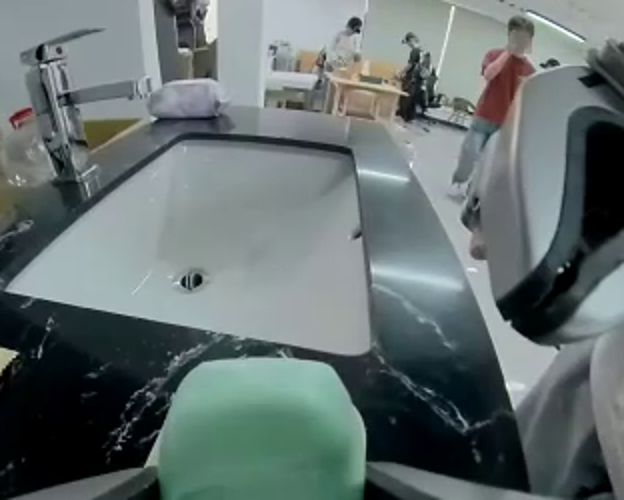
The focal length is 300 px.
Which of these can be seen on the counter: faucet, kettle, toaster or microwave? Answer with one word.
Faucet
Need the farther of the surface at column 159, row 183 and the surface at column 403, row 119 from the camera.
The surface at column 403, row 119 is farther.
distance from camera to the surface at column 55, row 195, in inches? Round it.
Around 12 inches.
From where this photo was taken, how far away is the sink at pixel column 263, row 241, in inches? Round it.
Roughly 19 inches from the viewpoint.
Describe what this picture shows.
A wide-angle view over a white basin set in a dark, marble-patterned counter with a metal faucet, with several people and wooden furniture in a bright room behind.
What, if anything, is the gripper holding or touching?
It appears to be holding a smooth, pale green object with rounded corners.
